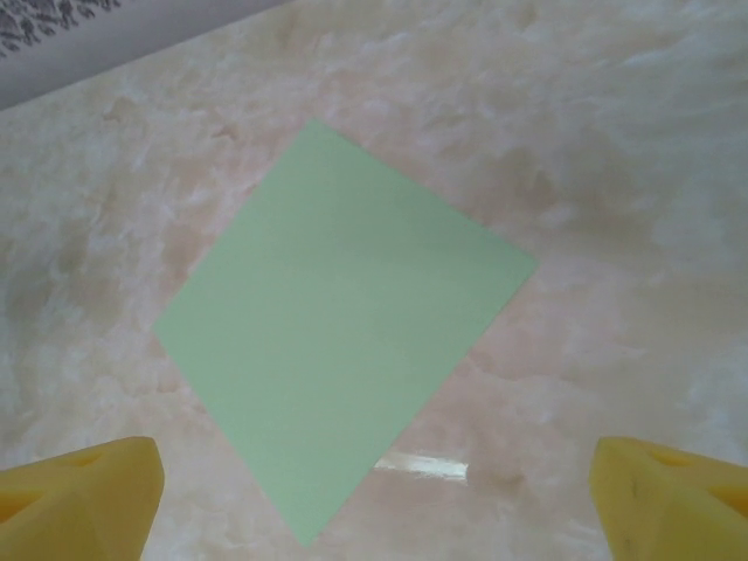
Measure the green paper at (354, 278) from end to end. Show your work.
True size ≈ 18.5 cm
Opposite edges: (227, 437), (426, 190)
Apparent size = √((426 - 227)² + (437 - 190)²) = 317 px
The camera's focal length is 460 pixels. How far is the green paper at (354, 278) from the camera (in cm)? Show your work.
Depth = focal length × true size / apparent size = 460 × 18.5 / 317 = 26.8 cm
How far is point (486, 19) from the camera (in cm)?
28.2
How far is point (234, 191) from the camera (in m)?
0.326
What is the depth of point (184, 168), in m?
0.354
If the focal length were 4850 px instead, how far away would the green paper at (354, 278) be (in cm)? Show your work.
Depth = focal length × true size / apparent size = 4850 × 18.5 / 317 = 283.0 cm
